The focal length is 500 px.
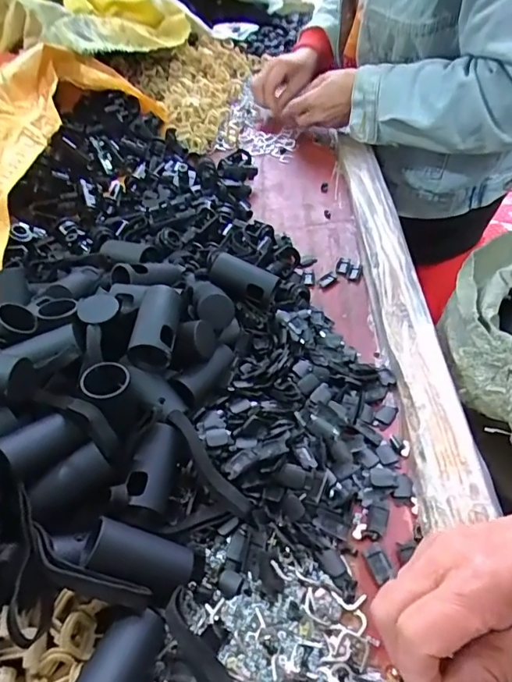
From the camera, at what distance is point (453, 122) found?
56.8 cm

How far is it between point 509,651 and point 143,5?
1.003 metres

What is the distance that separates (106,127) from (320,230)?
15.02 inches

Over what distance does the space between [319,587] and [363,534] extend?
0.047m

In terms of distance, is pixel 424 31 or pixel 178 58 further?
pixel 178 58

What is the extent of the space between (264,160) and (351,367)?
426 mm

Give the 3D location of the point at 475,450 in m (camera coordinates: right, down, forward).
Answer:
(0.155, 0.077, 0.352)

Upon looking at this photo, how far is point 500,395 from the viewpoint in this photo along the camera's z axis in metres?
0.378

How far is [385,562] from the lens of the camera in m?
0.318

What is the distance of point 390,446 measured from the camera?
0.377 metres

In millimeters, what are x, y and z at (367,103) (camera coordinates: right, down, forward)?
(146, -312, 656)

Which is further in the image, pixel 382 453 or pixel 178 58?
pixel 178 58

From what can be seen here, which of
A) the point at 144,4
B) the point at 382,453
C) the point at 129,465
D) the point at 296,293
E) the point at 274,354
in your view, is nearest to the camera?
the point at 129,465

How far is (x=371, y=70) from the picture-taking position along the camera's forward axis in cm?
64.8

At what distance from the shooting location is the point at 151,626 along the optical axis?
11.15 inches

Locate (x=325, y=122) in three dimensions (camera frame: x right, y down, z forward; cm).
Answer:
(9.8, -30.7, 70.5)

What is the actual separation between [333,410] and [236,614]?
16.0cm

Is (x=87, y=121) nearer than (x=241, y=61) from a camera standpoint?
Yes

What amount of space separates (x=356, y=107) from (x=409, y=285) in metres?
0.321

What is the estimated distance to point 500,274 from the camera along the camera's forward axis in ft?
1.571

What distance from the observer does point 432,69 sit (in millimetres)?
601

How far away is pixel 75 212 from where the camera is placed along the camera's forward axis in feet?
2.051

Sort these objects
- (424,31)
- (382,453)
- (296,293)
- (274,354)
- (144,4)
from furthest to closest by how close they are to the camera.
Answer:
(144,4), (424,31), (296,293), (274,354), (382,453)
